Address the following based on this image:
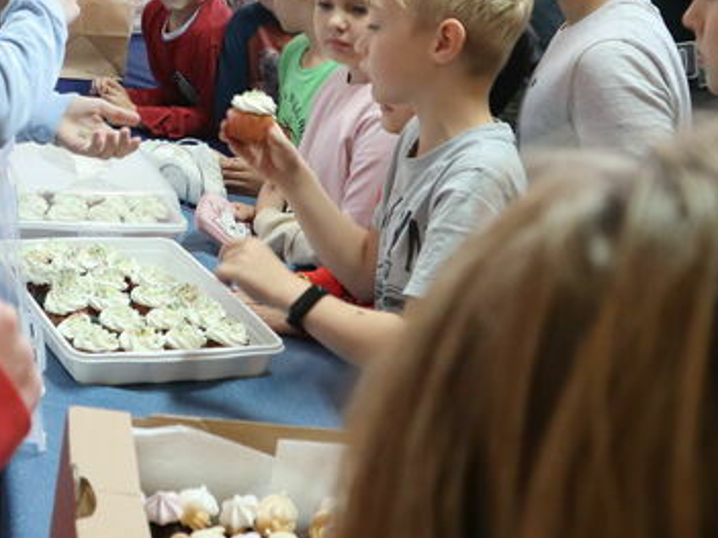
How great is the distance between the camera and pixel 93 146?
2.27 metres

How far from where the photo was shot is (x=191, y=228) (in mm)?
2688

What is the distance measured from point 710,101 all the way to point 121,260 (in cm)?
137

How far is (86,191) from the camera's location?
2.70 metres

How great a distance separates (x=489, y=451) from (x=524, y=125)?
70.1 inches

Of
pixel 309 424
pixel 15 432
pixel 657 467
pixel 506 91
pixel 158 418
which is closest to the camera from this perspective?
pixel 657 467

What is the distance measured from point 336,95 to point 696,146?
7.35 feet

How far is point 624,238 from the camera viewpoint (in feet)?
1.65

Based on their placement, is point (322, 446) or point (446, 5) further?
point (446, 5)

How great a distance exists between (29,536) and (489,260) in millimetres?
1149

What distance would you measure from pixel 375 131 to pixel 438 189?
624 millimetres

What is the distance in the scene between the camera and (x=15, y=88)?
1.62 m

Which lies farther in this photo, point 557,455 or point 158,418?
point 158,418

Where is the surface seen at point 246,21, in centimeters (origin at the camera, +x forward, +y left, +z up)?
(345, 33, 73)

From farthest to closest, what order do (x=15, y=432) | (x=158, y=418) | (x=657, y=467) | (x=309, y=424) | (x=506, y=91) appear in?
(x=506, y=91), (x=309, y=424), (x=158, y=418), (x=15, y=432), (x=657, y=467)

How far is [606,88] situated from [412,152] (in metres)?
0.35

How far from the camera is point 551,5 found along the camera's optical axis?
2886mm

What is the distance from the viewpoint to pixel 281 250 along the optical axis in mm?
2530

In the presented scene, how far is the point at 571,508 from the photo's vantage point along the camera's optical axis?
19.0 inches

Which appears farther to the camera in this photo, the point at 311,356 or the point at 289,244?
the point at 289,244

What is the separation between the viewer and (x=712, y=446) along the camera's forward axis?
1.58 feet

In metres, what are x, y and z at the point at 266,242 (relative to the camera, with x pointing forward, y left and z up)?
(2.53, 0.20, 0.06)

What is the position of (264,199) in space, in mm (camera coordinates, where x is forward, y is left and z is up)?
(2803, 223, 164)
